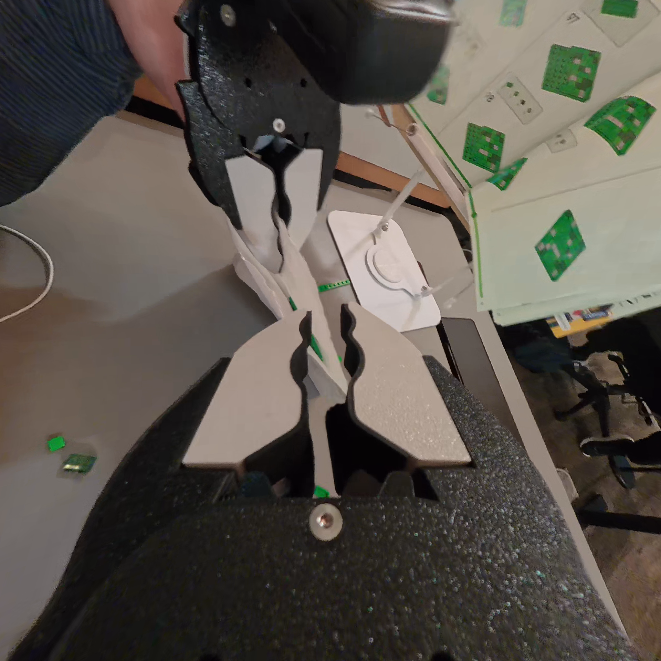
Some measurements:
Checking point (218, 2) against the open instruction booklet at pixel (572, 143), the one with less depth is point (218, 2).
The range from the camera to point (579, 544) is 423 mm.
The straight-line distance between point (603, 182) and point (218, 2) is 293 mm.
